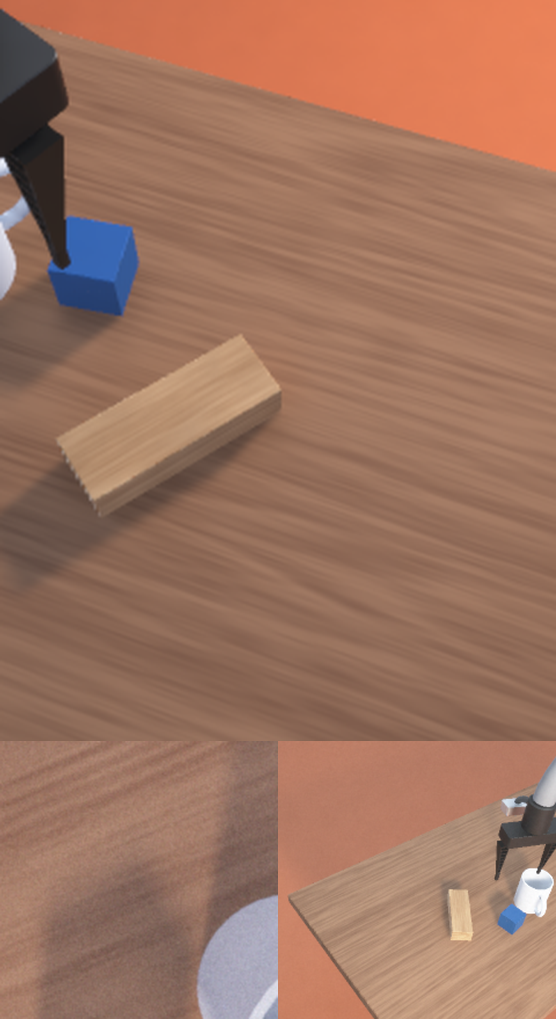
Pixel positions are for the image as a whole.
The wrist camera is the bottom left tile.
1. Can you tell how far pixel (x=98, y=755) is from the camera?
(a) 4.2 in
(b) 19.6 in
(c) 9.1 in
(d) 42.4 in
(c)
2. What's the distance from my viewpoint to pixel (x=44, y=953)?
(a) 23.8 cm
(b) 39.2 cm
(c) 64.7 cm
(a)
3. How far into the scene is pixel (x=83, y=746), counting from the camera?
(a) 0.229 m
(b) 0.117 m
(a)
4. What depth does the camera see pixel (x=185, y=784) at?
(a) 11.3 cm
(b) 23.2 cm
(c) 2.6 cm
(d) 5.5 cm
(b)
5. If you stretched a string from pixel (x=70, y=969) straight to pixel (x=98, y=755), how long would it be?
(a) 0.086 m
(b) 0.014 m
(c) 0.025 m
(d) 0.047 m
(a)
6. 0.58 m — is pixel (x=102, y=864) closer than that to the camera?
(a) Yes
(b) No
(a)
